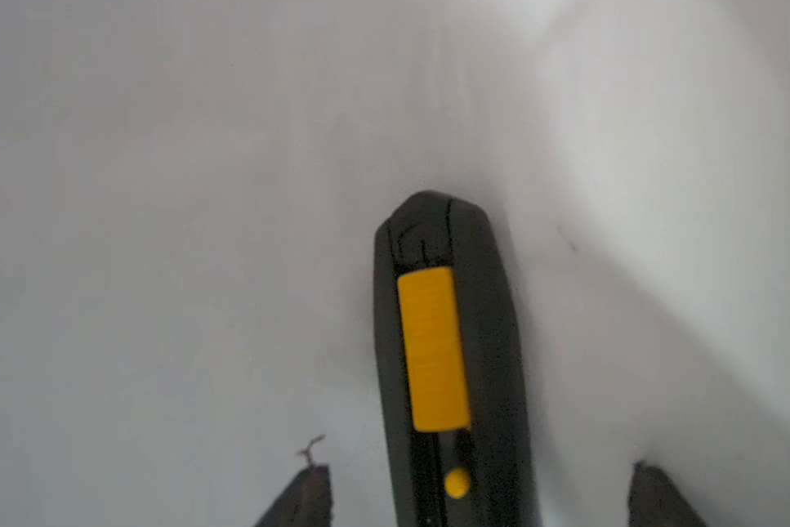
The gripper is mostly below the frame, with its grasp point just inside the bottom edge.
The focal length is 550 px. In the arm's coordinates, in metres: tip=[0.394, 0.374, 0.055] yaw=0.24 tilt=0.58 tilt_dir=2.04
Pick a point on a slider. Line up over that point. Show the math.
Slider: at (431, 346)
Spot straight below the gripper: (488, 466)
Offset right in the image: about -0.011 m
Offset up in the image: about 0.022 m
Image right, in the arm's axes = (cos(yaw), sin(yaw)) = (cos(0.24), sin(0.24)) = (0.971, 0.238)
Image up, in the arm's axes = (-sin(yaw), cos(yaw)) = (-0.238, 0.971)
Move = offset right * image right + offset up * image up = -0.011 * (0.971, 0.238) + 0.022 * (-0.238, 0.971) = (-0.016, 0.019) m
Target = tip + move = (0.394, 0.374) + (-0.016, 0.019) = (0.378, 0.393) m
Distance to move = sqrt((-0.016)^2 + 0.019^2) = 0.025 m
Lined up already (within 0.02 m)? 0.025 >= 0.02, so no
